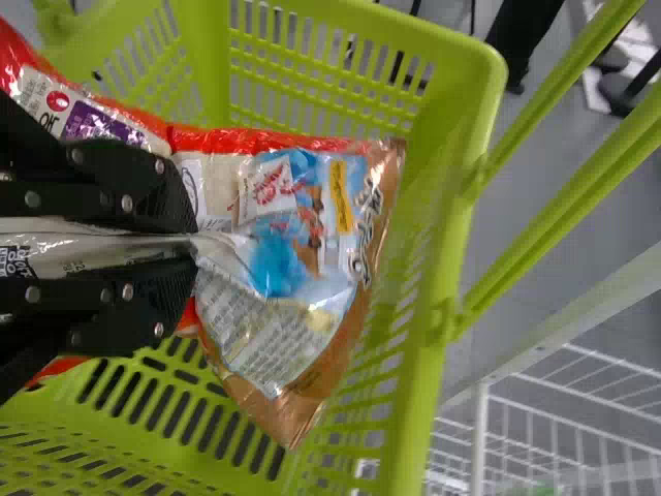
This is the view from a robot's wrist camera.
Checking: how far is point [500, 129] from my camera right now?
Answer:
1.727 m
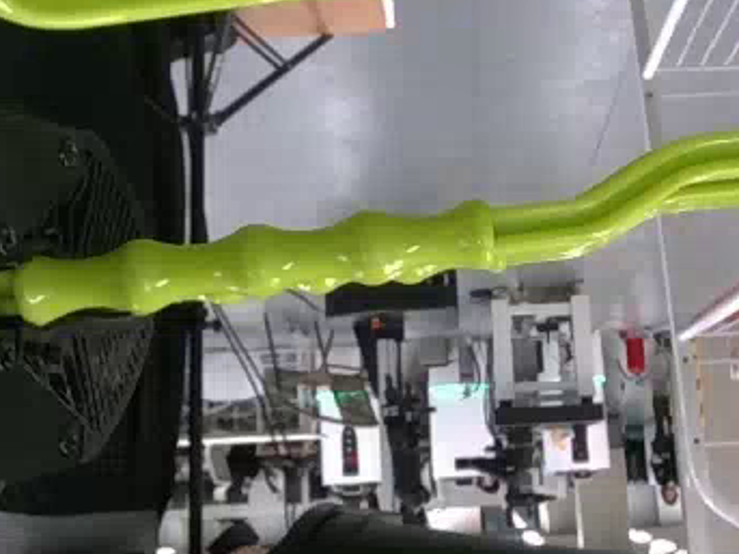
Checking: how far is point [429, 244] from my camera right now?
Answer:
0.170 m
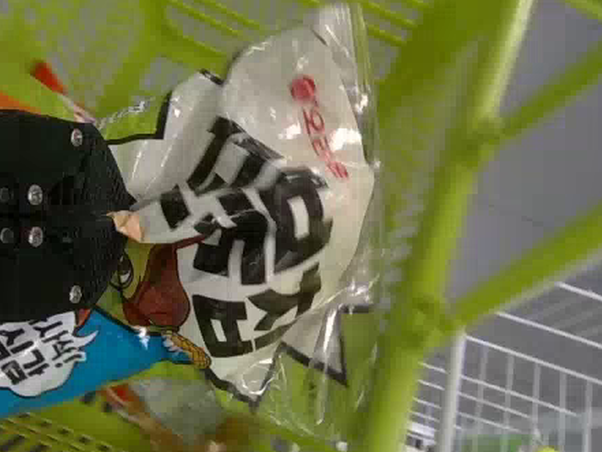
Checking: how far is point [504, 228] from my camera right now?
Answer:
1.334 m
